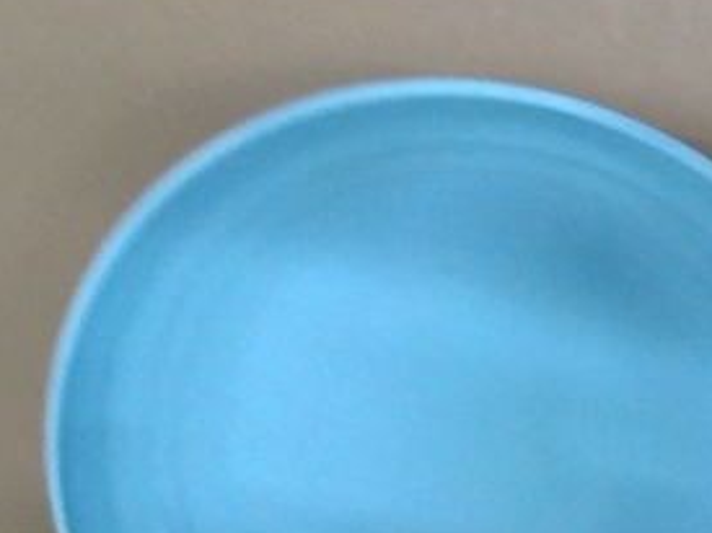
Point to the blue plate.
(464, 404)
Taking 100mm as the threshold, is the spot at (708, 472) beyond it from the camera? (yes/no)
Yes.
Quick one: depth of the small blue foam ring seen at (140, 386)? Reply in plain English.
No small blue foam ring in view, so I can't say.
